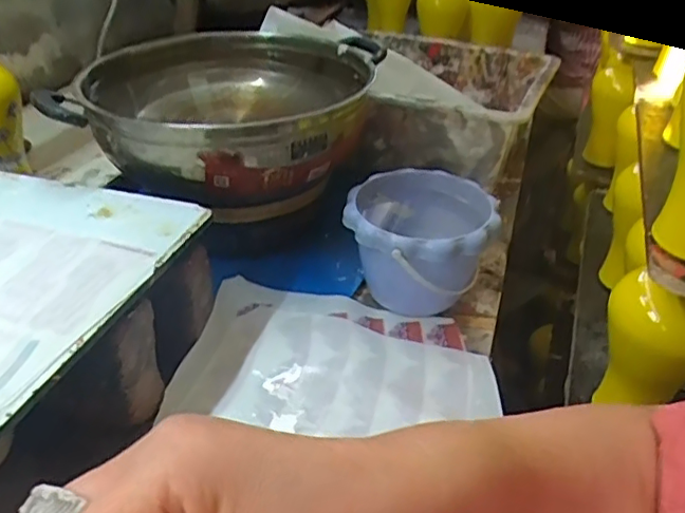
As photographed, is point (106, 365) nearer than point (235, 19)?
Yes

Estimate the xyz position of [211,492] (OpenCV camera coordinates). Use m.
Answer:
(-0.039, 0.070, 0.180)

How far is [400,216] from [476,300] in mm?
135

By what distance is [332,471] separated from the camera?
195mm

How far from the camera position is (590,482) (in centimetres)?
27.9

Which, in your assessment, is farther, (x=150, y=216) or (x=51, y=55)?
(x=51, y=55)

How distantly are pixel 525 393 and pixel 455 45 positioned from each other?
726mm

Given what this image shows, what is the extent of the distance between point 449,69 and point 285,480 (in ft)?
4.055

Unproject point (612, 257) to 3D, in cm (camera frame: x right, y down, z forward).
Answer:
(40.9, 0.1, 92.6)

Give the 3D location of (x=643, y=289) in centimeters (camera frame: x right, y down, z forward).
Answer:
(28.7, 3.2, 58.3)

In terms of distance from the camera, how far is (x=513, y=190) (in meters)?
1.040

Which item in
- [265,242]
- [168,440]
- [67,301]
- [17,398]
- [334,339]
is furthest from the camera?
[265,242]

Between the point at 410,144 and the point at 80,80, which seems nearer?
the point at 80,80

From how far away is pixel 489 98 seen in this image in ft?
4.525

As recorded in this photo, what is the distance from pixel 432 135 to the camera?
0.937 meters

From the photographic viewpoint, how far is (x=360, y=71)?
0.781 metres

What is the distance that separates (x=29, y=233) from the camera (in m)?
0.553

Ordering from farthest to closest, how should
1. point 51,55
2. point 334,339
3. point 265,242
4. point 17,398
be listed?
point 51,55, point 265,242, point 334,339, point 17,398

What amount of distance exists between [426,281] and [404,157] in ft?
1.349

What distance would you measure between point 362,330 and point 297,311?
78 millimetres

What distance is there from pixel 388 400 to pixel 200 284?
20.8cm

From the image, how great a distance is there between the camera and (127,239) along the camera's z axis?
1.782 feet

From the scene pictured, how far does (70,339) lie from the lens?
441 millimetres
